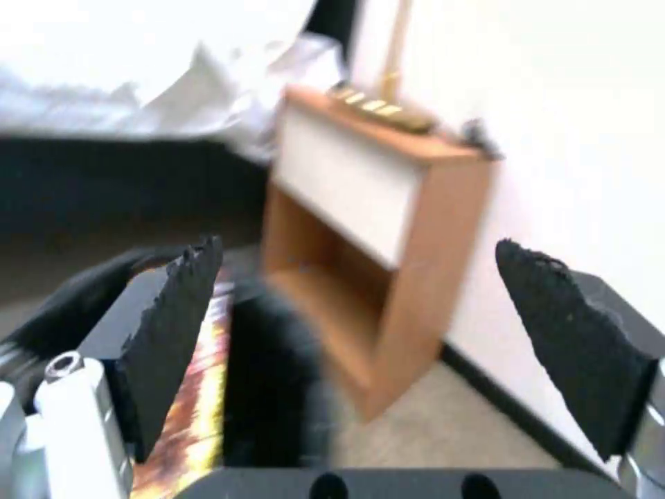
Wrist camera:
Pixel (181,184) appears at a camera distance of 76.3 cm.
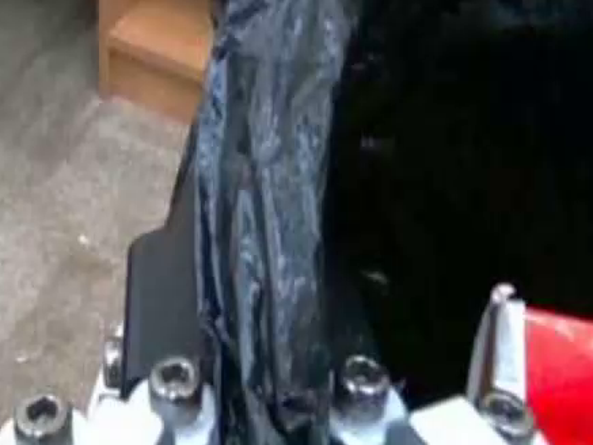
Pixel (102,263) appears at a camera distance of 61.9 cm.
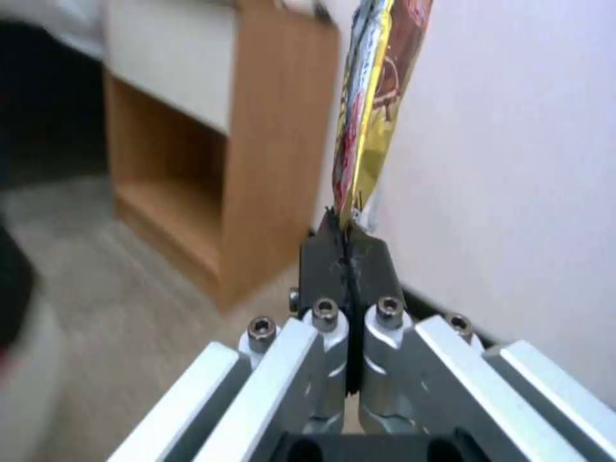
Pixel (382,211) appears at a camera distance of 75.4 cm.
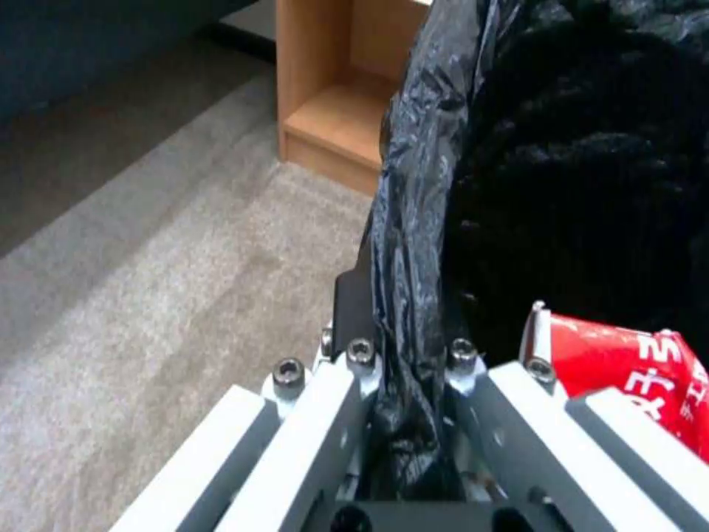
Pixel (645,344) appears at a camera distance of 12.5 cm.
